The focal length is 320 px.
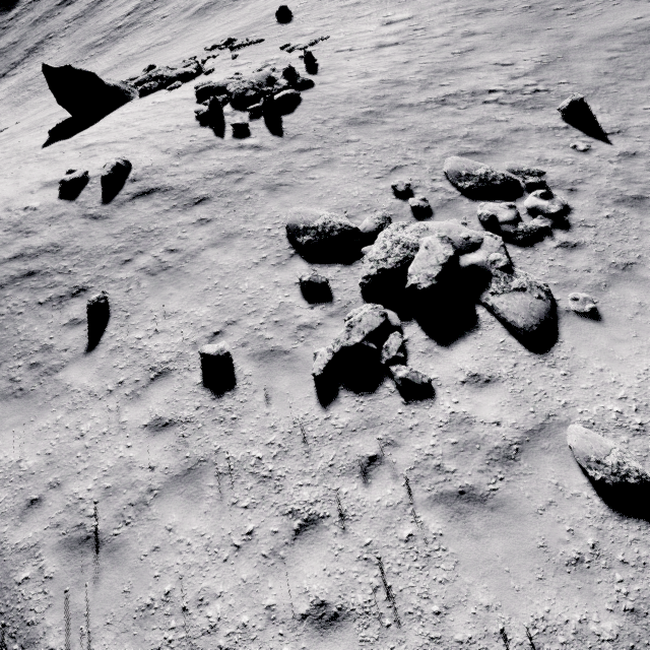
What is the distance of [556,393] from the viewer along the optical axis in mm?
5574

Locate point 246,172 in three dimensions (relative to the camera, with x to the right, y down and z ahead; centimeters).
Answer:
(-256, -497, 1057)

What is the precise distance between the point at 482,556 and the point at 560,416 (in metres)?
2.53

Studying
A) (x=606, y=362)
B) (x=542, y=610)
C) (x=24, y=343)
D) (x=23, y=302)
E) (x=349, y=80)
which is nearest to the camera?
(x=542, y=610)

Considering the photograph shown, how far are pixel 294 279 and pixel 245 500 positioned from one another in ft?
15.2

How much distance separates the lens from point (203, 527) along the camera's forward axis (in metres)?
5.11

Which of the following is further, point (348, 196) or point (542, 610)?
point (348, 196)

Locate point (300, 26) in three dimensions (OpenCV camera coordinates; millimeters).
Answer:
(-1555, -18630, 20312)

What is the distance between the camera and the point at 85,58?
40844mm

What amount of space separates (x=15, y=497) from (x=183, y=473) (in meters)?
3.10

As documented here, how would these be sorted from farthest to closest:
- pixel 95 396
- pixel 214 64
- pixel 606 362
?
pixel 214 64 → pixel 95 396 → pixel 606 362

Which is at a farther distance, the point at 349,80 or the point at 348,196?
the point at 349,80

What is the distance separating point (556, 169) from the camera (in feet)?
29.2

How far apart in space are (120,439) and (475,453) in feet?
20.7

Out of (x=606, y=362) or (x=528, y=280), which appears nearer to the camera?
(x=606, y=362)

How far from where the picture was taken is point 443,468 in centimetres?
510

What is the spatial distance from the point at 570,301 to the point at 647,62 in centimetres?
1126

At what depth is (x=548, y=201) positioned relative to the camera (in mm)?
8102

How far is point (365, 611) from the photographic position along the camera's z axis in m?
4.29

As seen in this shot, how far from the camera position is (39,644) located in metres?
4.58

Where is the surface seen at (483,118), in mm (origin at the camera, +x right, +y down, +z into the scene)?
(5254, -6831, 10742)

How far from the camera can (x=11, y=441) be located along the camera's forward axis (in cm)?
648

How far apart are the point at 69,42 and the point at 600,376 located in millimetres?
75933
